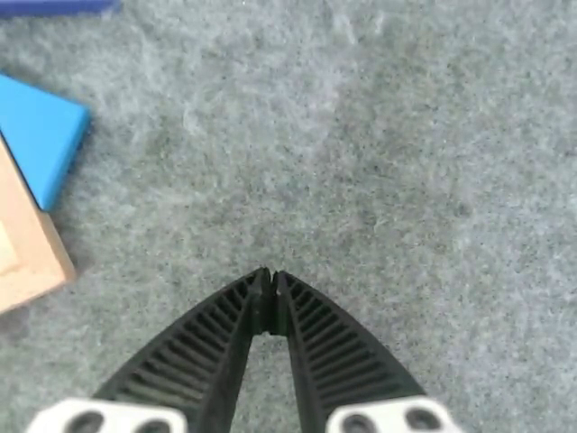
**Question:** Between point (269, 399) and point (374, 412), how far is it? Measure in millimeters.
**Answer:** roughly 71 mm

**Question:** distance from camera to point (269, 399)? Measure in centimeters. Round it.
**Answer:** It's 14 cm away.

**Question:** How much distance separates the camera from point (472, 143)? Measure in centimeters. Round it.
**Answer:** Its depth is about 16 cm.

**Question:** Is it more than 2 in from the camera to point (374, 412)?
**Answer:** yes

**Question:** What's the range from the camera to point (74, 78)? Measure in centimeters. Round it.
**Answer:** Roughly 14 cm from the viewpoint.

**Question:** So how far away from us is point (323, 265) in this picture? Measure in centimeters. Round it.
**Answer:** Close to 14 cm.

